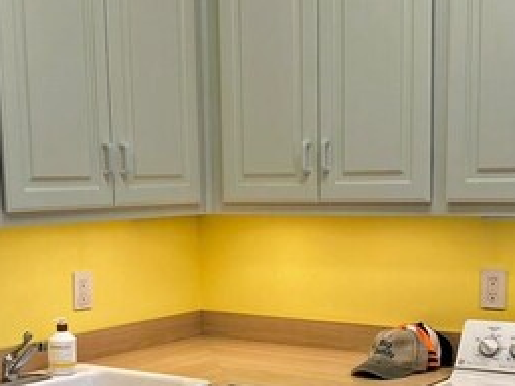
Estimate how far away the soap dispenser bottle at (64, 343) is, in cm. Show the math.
Edges: (61, 318), (61, 373)
Real size ≈ 15.7 cm
Size in the image = 373 - 318 = 55 px
Focal length ≈ 950 px
Distance from the camera = focal length · real size / size in the image = 950 · 15.7 / 55 = 271.2 cm
